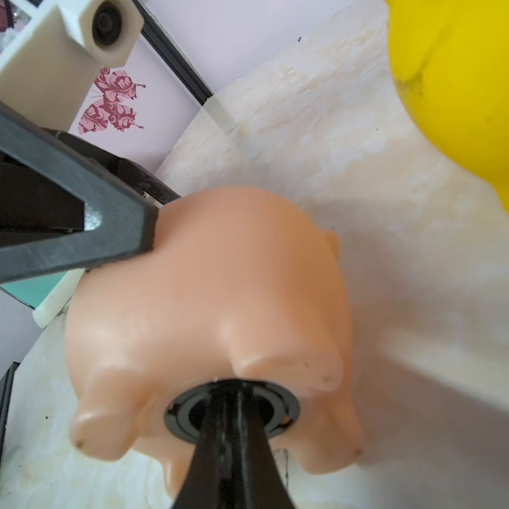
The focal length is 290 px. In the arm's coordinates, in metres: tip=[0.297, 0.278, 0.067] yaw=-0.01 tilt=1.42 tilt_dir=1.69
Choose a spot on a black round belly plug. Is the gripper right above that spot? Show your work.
Black round belly plug: at (285, 409)
Going straight down, the gripper lands at: (234, 407)
Error right in the image: about 0.016 m
Error up in the image: about -0.003 m
Image right, in the arm's axes = (cos(yaw), sin(yaw)) = (cos(-0.01), sin(-0.01)) = (1.000, -0.010)
Image up, in the arm's axes = (-sin(yaw), cos(yaw)) = (0.010, 1.000)
Move = error right * image right + error up * image up = 0.016 * (1.000, -0.010) + (-0.003) * (0.010, 1.000) = (0.016, -0.003) m
Target = tip + move = (0.297, 0.278) + (0.016, -0.003) = (0.313, 0.275) m
Distance to move = sqrt(0.016^2 + (-0.003)^2) = 0.016 m
Lined up (within 0.02 m)? 0.016 < 0.02, so yes
